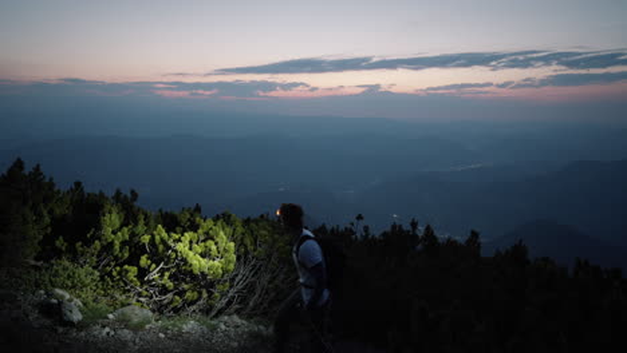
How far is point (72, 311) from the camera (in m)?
4.16
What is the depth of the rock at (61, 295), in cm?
452.0
